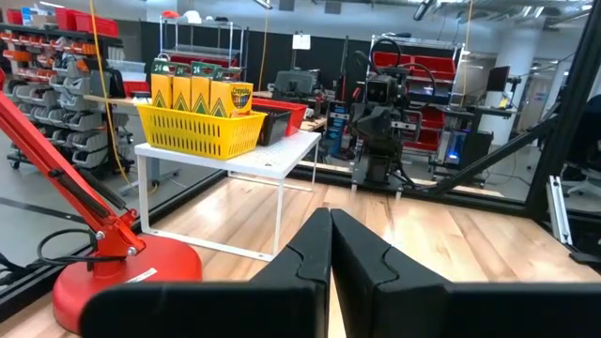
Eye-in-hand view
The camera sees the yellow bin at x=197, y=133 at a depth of 39 centimeters.
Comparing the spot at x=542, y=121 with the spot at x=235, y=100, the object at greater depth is the spot at x=542, y=121.
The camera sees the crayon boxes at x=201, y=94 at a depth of 40 centimeters.
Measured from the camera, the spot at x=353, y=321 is 8 centimeters away.
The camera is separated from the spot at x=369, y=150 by 74 centimeters.
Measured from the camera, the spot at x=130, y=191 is 243 centimeters away.
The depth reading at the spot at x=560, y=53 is 412 centimeters.
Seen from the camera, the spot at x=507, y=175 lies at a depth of 365 centimeters.
